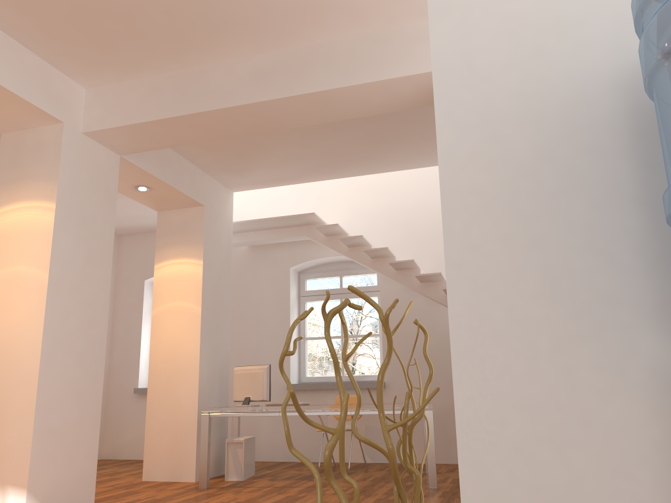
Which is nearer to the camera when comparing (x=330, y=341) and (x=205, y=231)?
(x=330, y=341)

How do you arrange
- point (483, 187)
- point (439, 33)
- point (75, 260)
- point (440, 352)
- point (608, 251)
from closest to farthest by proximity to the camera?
point (608, 251), point (483, 187), point (439, 33), point (75, 260), point (440, 352)

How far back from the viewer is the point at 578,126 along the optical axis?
1.18m

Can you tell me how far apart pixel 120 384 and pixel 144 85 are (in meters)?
5.46

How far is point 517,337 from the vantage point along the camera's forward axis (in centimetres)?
112

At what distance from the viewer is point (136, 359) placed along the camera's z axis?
28.6 feet

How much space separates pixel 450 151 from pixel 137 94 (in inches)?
161

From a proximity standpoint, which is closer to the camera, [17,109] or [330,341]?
[330,341]

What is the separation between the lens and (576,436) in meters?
1.05

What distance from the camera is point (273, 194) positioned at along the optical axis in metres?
8.65

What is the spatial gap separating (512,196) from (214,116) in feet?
12.3

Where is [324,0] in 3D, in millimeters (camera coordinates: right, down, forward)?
(-76, -1670, 3861)

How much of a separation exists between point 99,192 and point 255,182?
2410 mm

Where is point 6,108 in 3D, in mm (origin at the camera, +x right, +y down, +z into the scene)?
(-2483, -1080, 4383)

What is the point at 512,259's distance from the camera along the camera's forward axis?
1155mm

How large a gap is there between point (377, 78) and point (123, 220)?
5617 millimetres

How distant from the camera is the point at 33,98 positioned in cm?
434

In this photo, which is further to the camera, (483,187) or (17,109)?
(17,109)

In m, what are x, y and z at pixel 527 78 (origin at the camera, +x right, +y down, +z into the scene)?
(0.41, -0.37, 1.23)

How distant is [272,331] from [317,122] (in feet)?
13.6

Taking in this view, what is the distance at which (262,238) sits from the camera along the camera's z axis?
25.6 ft

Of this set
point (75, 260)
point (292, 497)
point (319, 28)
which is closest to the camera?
point (319, 28)

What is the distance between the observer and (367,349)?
9.85 metres
